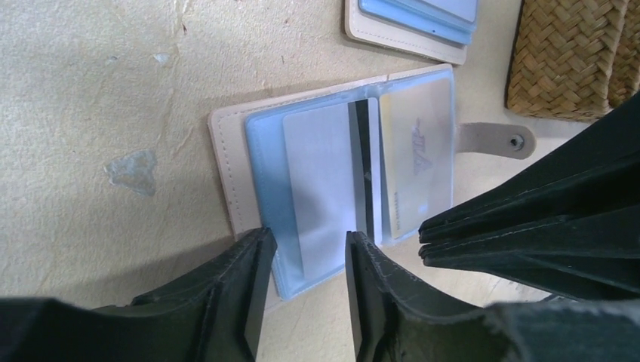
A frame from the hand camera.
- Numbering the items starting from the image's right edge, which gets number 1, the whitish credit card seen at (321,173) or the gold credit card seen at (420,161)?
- the gold credit card
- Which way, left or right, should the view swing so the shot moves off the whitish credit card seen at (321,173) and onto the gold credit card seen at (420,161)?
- right
